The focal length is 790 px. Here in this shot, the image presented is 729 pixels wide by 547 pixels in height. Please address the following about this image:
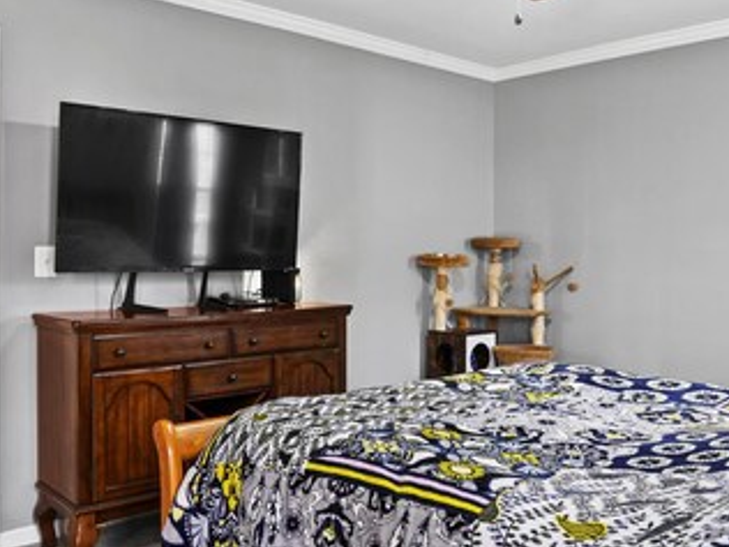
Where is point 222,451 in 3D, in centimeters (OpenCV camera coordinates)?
(-35, 44, 194)

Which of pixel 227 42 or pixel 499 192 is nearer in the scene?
pixel 227 42

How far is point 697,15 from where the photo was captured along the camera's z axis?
3.96 meters

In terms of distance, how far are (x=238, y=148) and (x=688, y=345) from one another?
2608 mm

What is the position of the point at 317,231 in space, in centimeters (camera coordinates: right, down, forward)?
(-25, -22, 430)

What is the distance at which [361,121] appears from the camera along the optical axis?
4.53m

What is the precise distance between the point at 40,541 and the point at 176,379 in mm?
916

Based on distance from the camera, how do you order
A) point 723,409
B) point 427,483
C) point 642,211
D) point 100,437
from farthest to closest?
point 642,211
point 100,437
point 723,409
point 427,483

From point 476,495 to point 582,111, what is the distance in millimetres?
3765

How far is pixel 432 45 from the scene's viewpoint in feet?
15.1

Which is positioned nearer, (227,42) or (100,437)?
(100,437)

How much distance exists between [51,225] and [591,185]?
300 centimetres

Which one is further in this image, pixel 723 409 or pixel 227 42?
pixel 227 42

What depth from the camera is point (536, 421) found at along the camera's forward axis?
6.41 ft

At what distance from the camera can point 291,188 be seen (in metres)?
3.81

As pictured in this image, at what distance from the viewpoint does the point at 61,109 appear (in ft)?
9.94

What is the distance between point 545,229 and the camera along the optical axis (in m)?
4.91

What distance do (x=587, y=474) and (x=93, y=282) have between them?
2555 mm

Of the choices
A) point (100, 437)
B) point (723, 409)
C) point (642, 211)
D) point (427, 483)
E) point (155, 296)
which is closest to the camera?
point (427, 483)

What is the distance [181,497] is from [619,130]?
3.51 metres

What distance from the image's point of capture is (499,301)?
16.8 ft

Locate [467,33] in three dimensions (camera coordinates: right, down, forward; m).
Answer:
(0.58, -1.33, 4.38)

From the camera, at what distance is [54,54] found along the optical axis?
337cm
